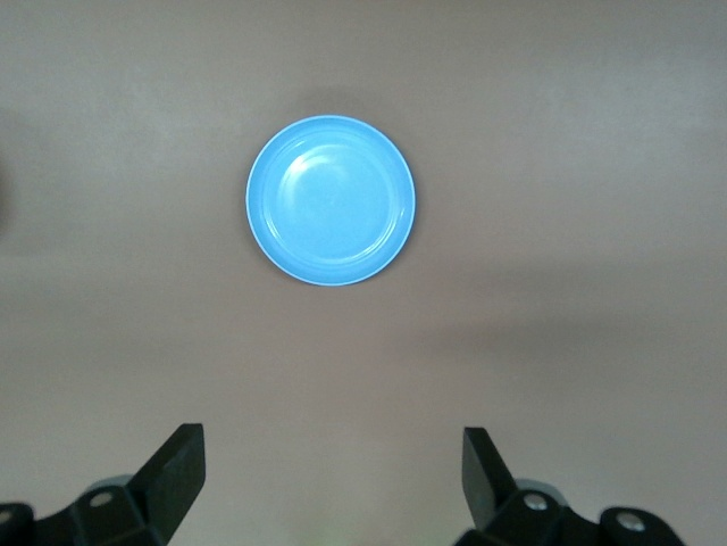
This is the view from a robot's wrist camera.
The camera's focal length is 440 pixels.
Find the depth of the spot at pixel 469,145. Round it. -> approximately 21in
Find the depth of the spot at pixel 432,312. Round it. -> approximately 23in
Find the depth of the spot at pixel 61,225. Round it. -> approximately 21in
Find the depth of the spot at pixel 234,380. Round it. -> approximately 23in
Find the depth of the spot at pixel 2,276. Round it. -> approximately 22in
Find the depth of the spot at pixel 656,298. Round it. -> approximately 23in
